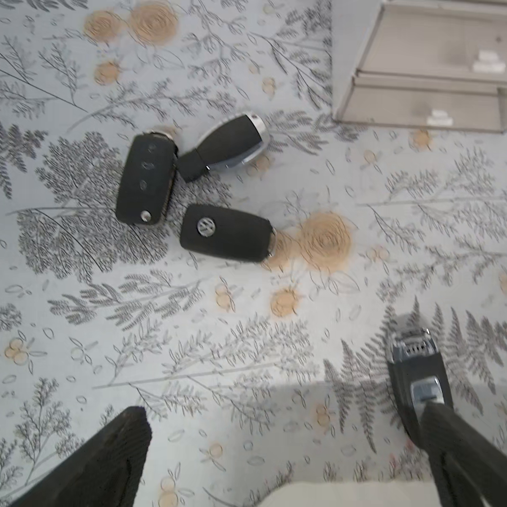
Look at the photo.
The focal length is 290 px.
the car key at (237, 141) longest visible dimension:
7.3 centimetres
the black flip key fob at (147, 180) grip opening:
3.5 centimetres
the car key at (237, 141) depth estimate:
21.4 centimetres
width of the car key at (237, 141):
3.0 centimetres
